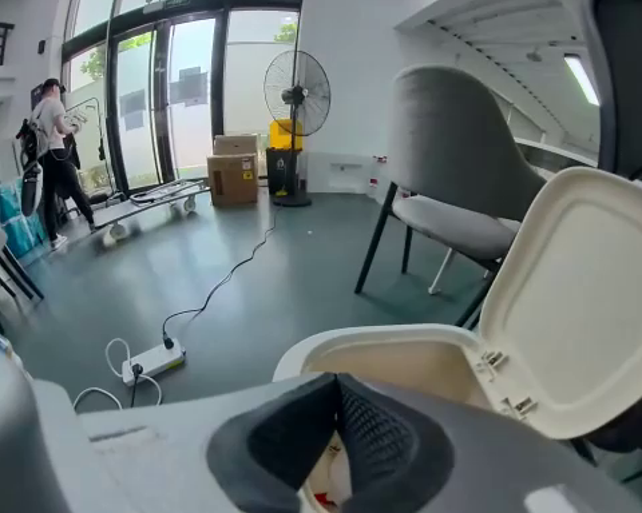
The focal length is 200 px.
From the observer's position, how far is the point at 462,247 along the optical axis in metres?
0.470

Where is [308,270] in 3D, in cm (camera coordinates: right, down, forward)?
(-6.8, 7.4, 106.6)

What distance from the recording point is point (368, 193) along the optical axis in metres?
2.721

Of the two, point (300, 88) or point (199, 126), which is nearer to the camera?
point (300, 88)

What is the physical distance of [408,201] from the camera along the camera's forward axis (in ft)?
2.259

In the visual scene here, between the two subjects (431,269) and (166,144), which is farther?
(166,144)

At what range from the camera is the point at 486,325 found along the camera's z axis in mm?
197

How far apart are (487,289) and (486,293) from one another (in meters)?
0.013

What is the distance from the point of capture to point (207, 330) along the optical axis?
689 mm

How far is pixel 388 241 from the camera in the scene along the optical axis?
145.2 centimetres

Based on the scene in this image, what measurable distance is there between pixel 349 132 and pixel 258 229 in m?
1.913

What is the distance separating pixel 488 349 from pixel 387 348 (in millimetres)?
138

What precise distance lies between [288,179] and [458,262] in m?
1.993

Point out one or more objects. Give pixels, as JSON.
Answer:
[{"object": "wrapper", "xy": [324, 497]}]

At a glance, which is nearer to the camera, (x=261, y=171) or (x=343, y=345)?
(x=343, y=345)

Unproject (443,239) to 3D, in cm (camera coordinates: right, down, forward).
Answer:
(33.6, -5.1, 50.2)

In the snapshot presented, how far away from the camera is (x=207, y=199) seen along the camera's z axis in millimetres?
2256

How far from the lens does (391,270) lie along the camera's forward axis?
1.102 metres
